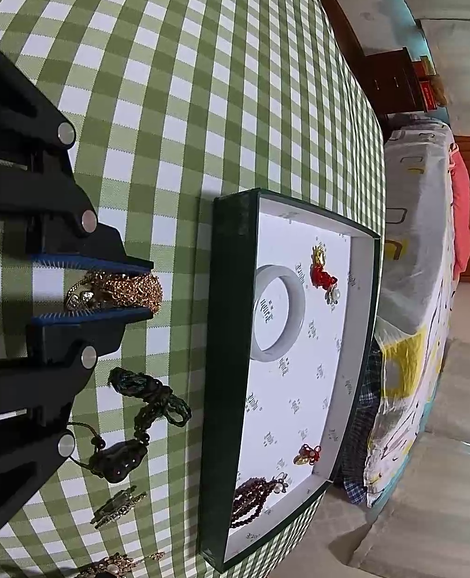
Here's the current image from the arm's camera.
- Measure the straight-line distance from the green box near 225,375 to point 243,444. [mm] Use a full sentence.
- Between the green box near 225,375 and point 243,444, the distance is 96 millimetres.
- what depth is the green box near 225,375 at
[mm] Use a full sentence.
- The z-distance from the camera to the green box near 225,375 is 157 millimetres.
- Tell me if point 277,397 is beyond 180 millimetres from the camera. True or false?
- true
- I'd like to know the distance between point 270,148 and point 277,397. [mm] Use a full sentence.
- The Euclidean distance from point 270,148 to point 277,397 measures 200 millimetres.
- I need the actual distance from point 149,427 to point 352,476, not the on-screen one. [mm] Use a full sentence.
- Measured in 3D, the distance from point 149,427 to point 352,476 is 1363 millimetres.
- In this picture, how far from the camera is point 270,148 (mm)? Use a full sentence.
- From the viewpoint of this photo, point 270,148 is 192 millimetres away.
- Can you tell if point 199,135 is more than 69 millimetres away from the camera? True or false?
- true
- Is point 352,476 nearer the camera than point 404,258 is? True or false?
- false
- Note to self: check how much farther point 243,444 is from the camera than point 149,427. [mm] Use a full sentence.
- The camera's distance to point 243,444 is greater than its distance to point 149,427 by 69 millimetres.
